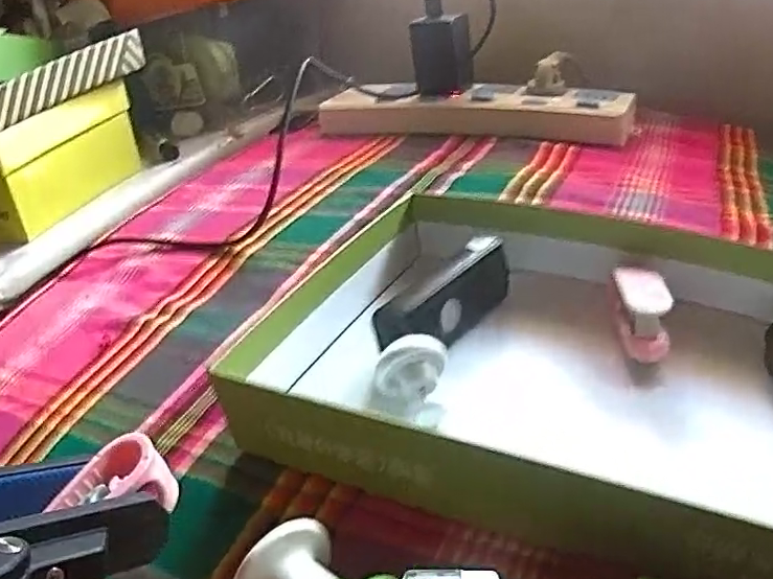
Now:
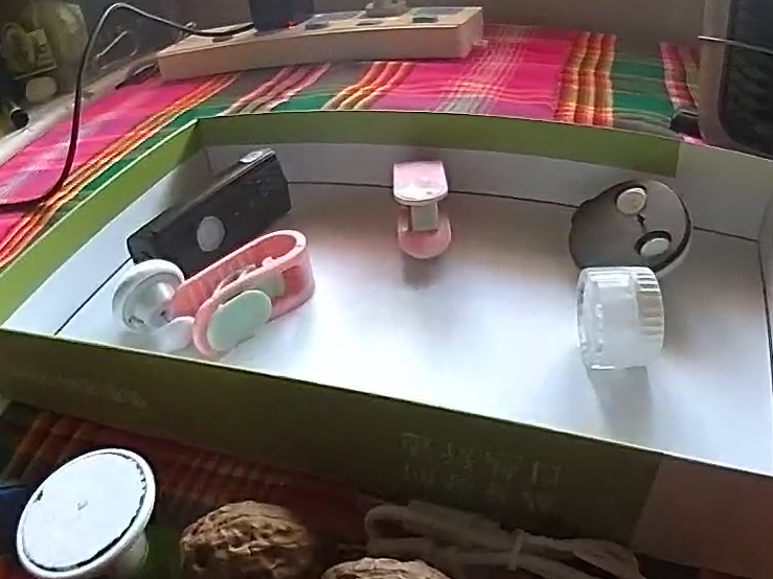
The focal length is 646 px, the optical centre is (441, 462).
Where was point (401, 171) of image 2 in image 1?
[623, 278]
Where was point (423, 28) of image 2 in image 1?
[586, 114]
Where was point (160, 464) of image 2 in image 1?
[429, 534]
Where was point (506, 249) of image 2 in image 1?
[710, 358]
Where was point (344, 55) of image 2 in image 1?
[509, 131]
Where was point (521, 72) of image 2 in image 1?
[680, 168]
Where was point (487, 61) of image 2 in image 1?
[646, 151]
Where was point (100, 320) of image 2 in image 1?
[334, 383]
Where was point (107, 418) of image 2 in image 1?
[368, 485]
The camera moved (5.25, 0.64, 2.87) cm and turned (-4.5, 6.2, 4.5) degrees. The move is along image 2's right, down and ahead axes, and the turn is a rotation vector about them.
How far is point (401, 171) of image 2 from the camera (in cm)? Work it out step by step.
Match in image 1: (623, 278)
Lens distortion: too large to triangulate
Depth ≈ 20.6 cm
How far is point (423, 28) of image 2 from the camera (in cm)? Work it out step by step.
Match in image 1: (586, 114)
Lens distortion: too large to triangulate
Depth ≈ 36.3 cm
